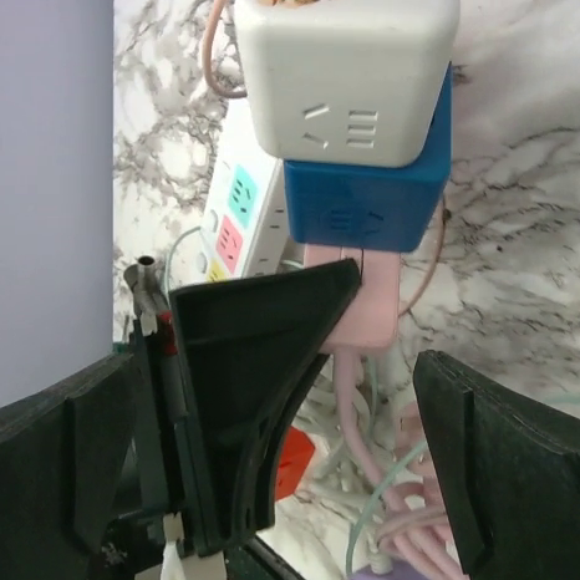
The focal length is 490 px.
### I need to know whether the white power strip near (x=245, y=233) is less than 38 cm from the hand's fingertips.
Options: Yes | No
Yes

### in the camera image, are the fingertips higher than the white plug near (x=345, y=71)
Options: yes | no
no

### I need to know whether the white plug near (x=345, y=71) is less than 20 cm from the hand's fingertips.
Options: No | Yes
Yes

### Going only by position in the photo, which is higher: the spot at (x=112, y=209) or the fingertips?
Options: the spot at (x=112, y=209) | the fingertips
the spot at (x=112, y=209)

